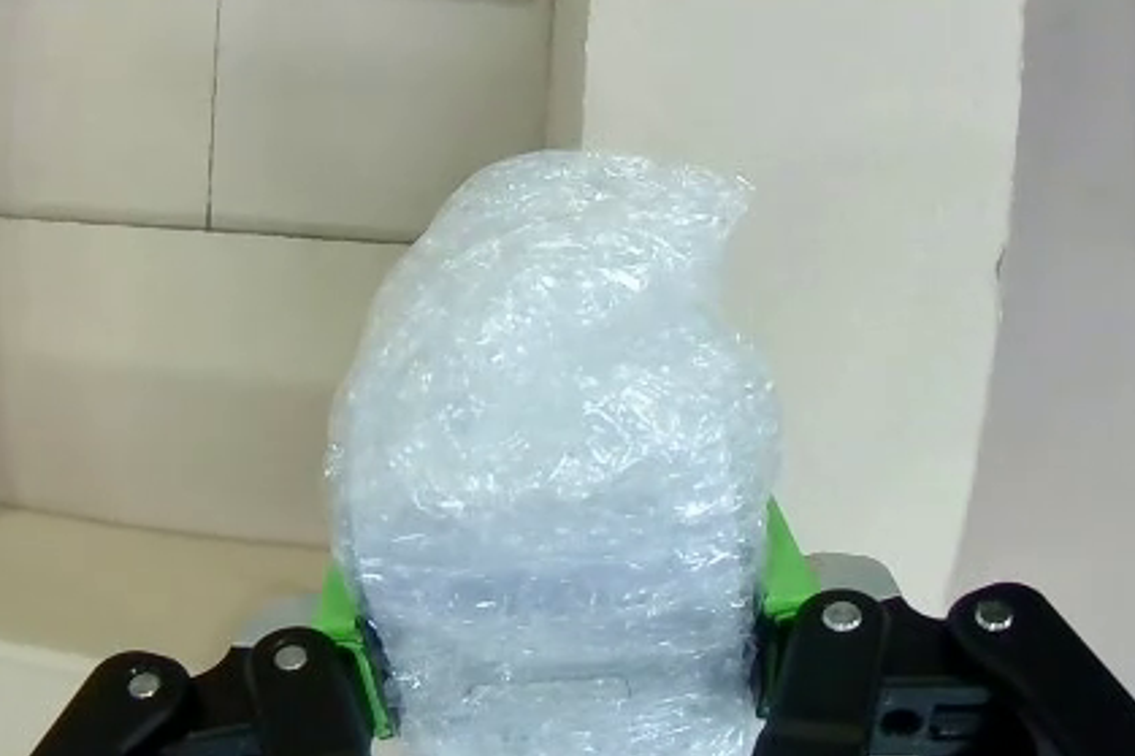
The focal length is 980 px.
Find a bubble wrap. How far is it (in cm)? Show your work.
Location: (551, 467)
Opposite edges: (334, 498), (765, 498)
Size in the image = 765 - 334 = 431 px
Physical size ~ 5.0 cm
Distance from the camera = focal length * physical size / size in the image = 980 * 5.0 / 431 = 11.4 cm
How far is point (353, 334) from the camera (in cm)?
35.9
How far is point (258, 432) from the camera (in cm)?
36.4
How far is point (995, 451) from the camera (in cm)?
37.8
